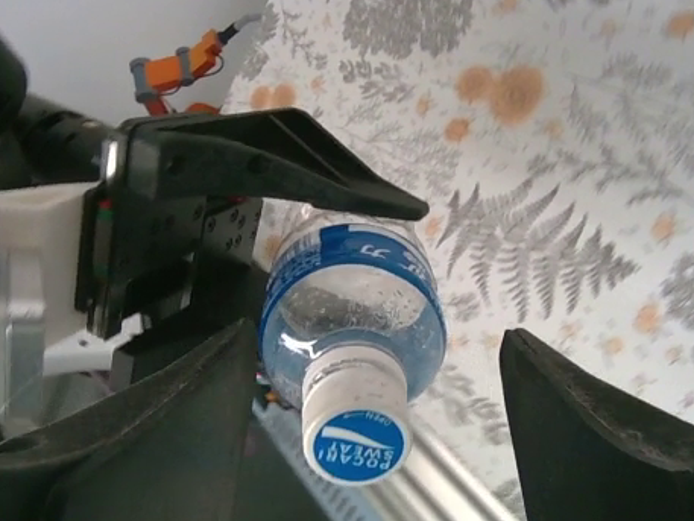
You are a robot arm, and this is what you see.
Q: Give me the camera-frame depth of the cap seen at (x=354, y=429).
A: Maybe 6.1 in.
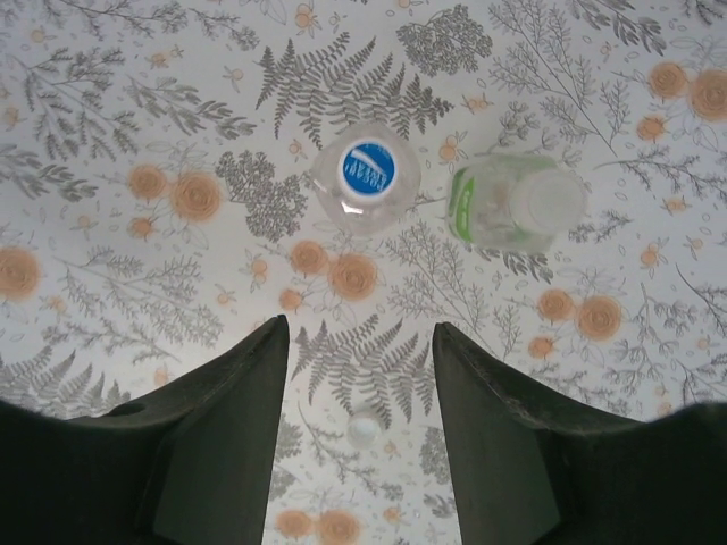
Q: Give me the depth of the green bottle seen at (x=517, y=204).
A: Maybe 8.7 in.
